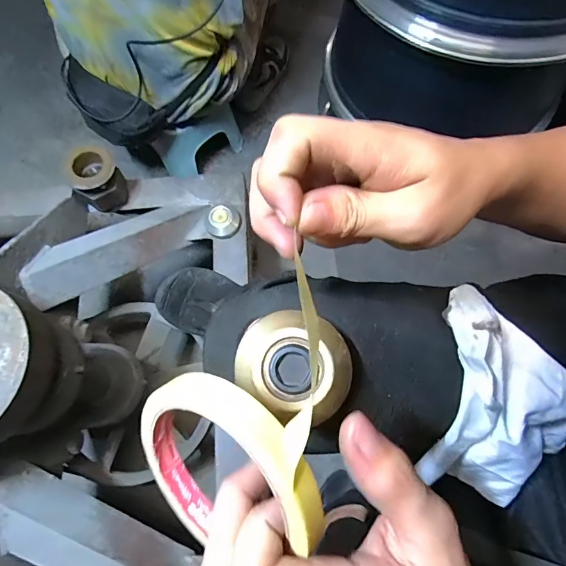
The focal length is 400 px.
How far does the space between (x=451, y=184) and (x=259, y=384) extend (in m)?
0.137

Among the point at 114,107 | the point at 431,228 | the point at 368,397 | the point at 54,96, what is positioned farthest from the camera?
the point at 54,96

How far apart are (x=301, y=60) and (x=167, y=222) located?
73.1cm

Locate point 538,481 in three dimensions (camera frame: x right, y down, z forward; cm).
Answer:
(21.5, 16.7, 34.3)

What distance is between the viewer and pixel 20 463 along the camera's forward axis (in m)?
0.510

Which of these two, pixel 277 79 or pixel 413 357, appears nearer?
pixel 413 357

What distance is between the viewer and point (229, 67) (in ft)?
2.507

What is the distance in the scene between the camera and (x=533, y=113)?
760 millimetres

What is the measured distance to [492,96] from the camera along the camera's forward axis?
698 mm

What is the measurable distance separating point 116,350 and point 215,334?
42.1 cm

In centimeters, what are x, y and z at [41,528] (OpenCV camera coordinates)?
(-28.8, 29.2, 47.9)

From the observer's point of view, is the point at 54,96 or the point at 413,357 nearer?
the point at 413,357

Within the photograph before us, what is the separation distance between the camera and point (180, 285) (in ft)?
2.001

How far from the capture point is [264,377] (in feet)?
0.696

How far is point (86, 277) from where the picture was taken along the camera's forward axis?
599mm

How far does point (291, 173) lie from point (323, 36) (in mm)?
1154

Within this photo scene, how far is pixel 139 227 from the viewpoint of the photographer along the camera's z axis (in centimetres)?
65.4

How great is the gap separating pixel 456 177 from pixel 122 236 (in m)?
0.550

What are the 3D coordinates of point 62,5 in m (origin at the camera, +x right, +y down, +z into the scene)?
(-0.346, -0.437, 0.612)

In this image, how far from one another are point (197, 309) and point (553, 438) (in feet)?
1.508

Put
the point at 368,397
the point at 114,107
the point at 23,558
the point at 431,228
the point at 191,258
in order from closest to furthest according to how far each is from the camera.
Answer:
1. the point at 431,228
2. the point at 368,397
3. the point at 23,558
4. the point at 114,107
5. the point at 191,258

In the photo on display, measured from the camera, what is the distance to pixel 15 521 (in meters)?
0.470
